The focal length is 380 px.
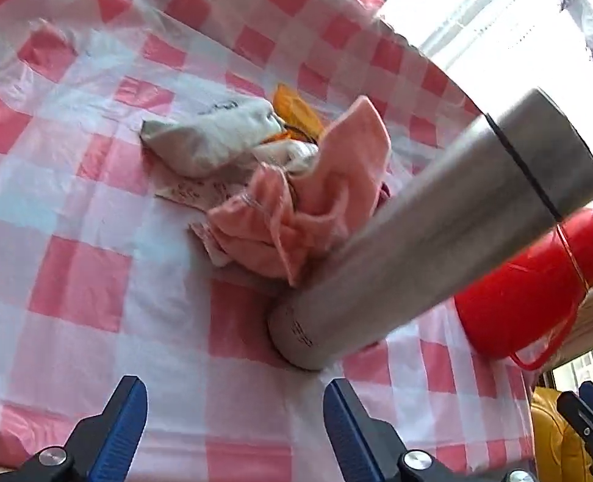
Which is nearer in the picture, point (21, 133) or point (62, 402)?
point (62, 402)

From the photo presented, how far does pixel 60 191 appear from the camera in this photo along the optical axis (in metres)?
0.22

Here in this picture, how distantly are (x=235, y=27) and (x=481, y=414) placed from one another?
1.943ft

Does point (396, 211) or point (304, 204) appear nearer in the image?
point (396, 211)

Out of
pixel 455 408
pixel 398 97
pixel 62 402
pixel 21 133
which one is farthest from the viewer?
pixel 398 97

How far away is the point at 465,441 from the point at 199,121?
38.5 cm

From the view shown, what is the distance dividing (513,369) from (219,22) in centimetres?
65.3

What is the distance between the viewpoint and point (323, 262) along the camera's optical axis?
224 mm

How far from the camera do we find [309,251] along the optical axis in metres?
0.23

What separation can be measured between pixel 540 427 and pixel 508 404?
0.46 meters

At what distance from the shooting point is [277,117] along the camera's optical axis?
324mm

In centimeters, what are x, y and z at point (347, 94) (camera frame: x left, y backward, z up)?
(-9.1, -59.3, 24.3)

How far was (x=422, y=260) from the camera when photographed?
0.17 metres

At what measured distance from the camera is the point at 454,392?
0.35 meters

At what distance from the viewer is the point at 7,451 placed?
0.11 meters

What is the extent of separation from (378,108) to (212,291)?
0.49m

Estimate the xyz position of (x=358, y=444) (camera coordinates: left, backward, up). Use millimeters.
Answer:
(-16, -80, -48)

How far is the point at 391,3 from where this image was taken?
576mm

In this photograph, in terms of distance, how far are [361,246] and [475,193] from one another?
6.9 centimetres

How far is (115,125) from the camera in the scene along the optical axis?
28.2 centimetres

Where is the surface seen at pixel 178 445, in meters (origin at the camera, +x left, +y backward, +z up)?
(0.060, -0.170, -0.108)

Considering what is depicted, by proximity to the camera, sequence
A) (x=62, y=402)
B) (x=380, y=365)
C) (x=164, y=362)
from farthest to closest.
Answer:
(x=380, y=365) → (x=164, y=362) → (x=62, y=402)

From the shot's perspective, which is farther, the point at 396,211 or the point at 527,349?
the point at 527,349
